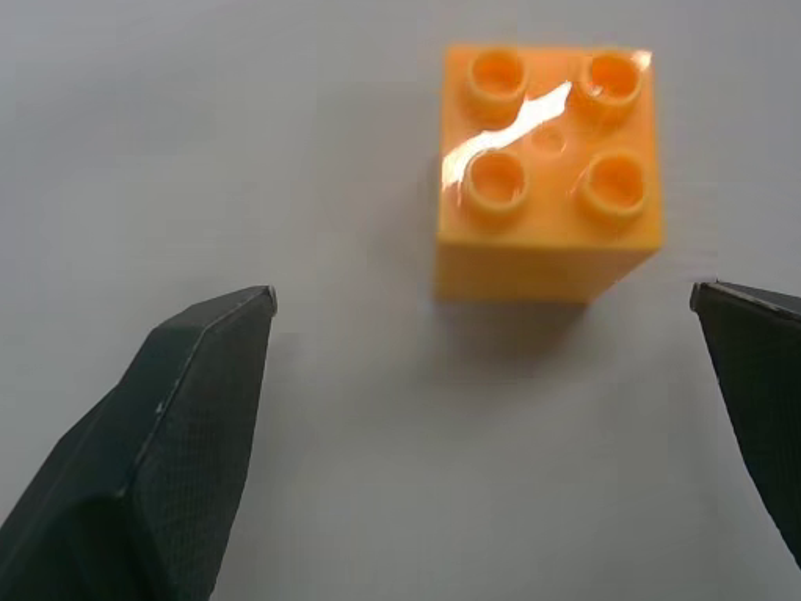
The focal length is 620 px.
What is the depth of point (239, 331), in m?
0.083
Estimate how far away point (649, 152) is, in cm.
9.1
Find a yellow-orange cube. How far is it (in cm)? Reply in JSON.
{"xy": [550, 179], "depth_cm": 9.0}
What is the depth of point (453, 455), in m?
0.106
